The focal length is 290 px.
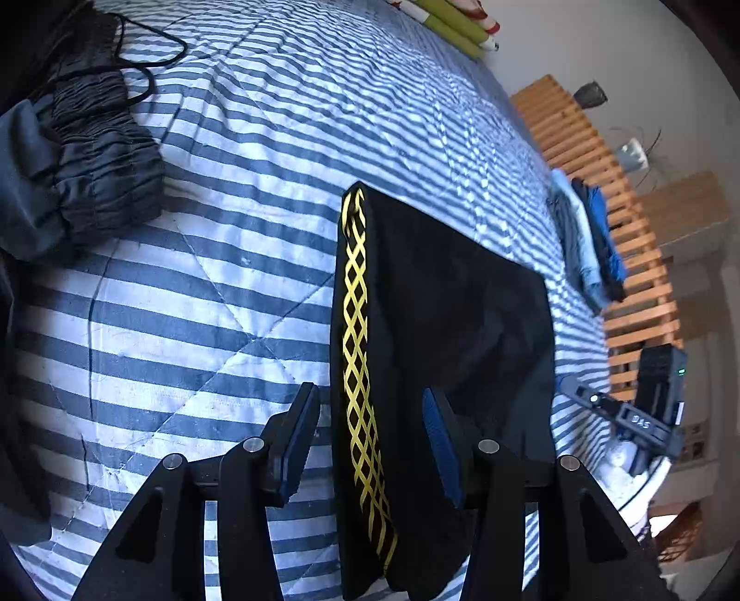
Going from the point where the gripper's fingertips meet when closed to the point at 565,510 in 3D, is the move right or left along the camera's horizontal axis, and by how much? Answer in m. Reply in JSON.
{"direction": "right", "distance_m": 0.048}

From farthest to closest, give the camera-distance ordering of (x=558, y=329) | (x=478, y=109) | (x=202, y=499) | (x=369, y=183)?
(x=478, y=109), (x=558, y=329), (x=369, y=183), (x=202, y=499)

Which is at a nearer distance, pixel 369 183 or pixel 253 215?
pixel 253 215

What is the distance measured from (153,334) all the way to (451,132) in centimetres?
40.3

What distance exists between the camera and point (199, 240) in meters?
0.124

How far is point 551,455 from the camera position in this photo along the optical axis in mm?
280

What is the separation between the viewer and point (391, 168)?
223 millimetres

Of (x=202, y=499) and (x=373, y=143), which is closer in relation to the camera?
(x=202, y=499)

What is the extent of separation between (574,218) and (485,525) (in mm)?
635

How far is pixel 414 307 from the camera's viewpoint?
0.193 metres

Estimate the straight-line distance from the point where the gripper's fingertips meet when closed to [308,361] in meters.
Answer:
0.037

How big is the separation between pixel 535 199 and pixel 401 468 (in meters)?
0.536

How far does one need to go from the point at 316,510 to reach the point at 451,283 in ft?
0.621

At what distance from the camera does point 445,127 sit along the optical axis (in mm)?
316

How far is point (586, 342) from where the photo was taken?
481 millimetres

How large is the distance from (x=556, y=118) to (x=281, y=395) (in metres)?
1.399

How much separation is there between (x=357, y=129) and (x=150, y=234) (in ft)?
0.620

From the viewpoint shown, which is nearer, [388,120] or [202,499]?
[202,499]

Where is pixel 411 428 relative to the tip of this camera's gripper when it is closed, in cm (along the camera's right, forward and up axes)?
(2.6, 3.7, -3.6)

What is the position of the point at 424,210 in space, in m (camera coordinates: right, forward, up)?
(0.047, 0.232, 0.091)

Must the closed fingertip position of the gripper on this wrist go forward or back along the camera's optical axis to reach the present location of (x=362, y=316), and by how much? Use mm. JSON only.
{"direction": "forward", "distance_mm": 24}

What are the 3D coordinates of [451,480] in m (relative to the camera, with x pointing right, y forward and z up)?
(0.024, 0.072, -0.049)

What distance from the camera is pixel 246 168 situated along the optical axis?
0.482 feet

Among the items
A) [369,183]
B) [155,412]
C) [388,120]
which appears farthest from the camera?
[388,120]

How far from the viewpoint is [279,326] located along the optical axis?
141 mm

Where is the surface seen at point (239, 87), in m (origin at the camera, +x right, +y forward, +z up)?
(-0.104, 0.153, 0.180)

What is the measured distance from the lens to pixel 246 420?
0.394 ft
